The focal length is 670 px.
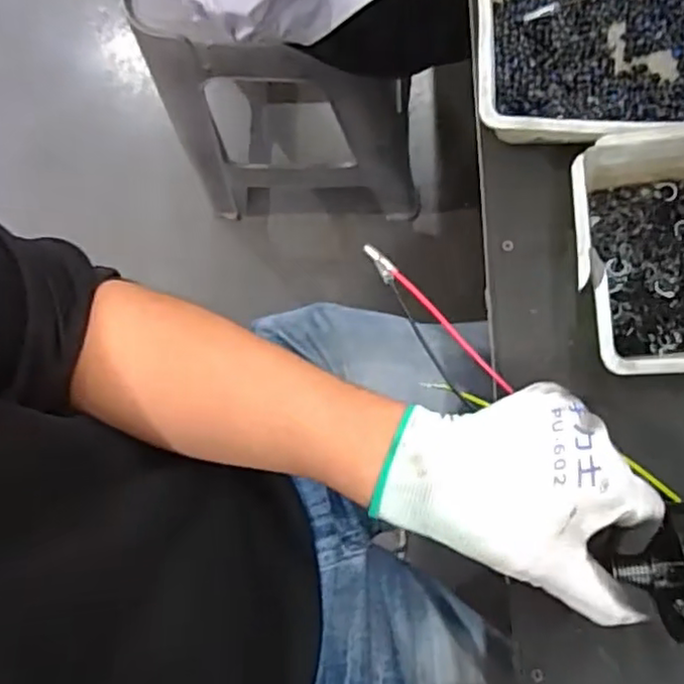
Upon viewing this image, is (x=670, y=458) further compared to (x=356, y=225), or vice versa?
(x=356, y=225)

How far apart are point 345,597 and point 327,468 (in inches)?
8.63

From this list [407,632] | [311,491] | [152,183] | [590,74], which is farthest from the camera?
[152,183]

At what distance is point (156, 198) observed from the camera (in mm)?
1753

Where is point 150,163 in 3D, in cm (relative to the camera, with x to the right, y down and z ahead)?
(-45.0, -43.7, 170.9)

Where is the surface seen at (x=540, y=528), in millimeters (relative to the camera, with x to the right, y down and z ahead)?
(96, 89, 310)

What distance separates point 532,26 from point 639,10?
7.8cm

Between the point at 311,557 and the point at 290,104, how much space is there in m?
1.051

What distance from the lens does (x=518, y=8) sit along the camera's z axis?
0.442 metres

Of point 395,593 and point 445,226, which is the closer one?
point 395,593

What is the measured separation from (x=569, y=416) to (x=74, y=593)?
23.6 cm

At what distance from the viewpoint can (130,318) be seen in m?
0.392

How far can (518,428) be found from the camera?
334 millimetres

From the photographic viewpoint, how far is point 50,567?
29.7cm

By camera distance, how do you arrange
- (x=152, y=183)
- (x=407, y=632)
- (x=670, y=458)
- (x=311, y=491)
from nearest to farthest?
1. (x=670, y=458)
2. (x=311, y=491)
3. (x=407, y=632)
4. (x=152, y=183)

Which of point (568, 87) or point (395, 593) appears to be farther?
point (395, 593)

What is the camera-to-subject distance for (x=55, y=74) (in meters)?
1.673

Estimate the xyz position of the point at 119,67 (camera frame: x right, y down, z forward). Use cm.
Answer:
(-44.2, -56.6, 144.0)

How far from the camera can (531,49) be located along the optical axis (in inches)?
17.17

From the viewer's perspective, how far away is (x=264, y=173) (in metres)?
1.112

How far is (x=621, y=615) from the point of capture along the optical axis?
32.4 cm

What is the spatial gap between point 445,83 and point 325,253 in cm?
38.0

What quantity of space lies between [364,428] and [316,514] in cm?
16.0
